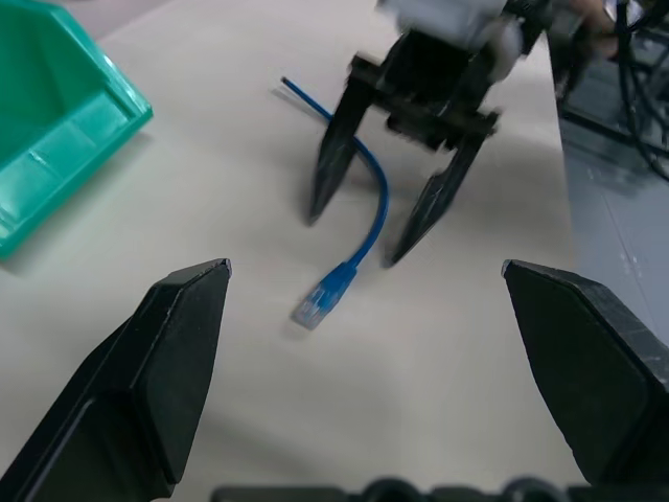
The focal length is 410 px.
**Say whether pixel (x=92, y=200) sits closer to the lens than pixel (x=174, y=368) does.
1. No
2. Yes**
1

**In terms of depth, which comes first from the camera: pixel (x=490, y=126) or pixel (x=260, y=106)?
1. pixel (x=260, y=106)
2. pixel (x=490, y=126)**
2

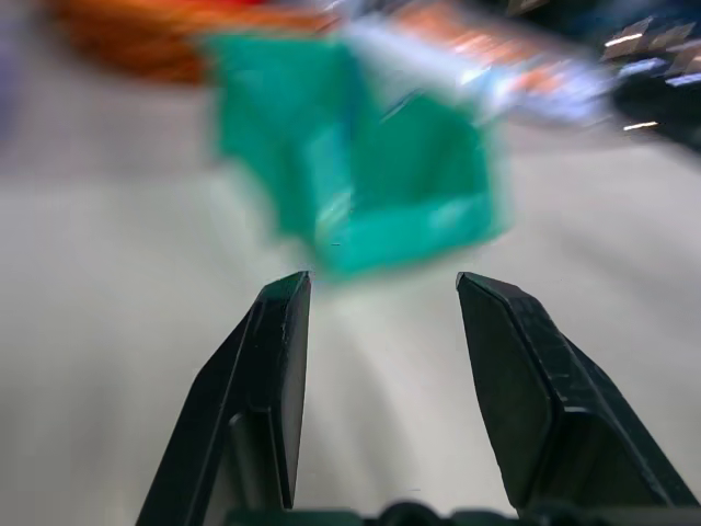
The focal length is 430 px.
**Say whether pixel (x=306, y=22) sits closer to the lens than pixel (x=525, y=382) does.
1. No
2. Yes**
1

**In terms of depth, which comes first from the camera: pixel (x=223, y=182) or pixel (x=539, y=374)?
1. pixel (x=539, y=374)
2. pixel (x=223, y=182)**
1

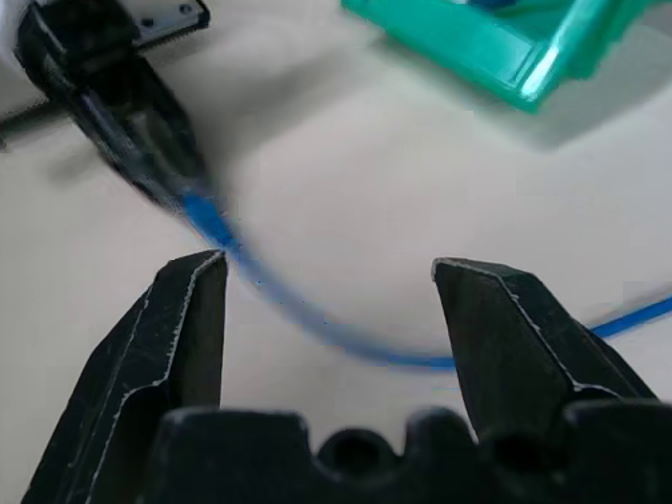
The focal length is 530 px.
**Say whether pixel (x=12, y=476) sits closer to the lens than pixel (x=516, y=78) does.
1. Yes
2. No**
1

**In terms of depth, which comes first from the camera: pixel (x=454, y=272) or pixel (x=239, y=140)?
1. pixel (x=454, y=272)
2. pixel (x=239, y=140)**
1

